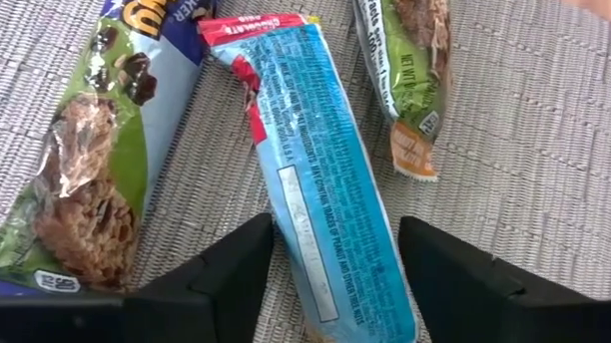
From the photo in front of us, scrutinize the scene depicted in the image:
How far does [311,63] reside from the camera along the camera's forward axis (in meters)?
0.098

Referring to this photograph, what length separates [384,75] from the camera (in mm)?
99

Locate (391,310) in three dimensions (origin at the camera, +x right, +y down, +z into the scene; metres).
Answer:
(0.024, 0.039, 0.089)

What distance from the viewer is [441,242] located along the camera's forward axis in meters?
0.083

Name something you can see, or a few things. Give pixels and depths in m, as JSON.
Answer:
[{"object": "bright blue bar", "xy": [319, 183], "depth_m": 0.091}, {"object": "green-and-brown bar", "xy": [86, 183], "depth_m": 0.088}]

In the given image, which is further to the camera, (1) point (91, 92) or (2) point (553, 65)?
(2) point (553, 65)

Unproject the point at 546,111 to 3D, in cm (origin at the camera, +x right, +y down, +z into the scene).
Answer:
(10.1, -2.5, 13.3)

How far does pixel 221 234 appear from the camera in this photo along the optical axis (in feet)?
0.352

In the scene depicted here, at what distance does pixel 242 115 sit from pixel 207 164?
2.1 cm

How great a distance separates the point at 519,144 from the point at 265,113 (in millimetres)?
105

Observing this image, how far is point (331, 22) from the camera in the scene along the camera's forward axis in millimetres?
121

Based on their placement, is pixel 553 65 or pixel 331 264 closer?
pixel 331 264

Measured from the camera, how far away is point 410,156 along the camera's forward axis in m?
0.104

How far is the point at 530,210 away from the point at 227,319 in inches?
4.84

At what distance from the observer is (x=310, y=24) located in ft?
0.334

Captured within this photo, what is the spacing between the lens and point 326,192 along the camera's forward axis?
0.299ft

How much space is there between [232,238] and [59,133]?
58mm

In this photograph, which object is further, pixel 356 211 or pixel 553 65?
pixel 553 65
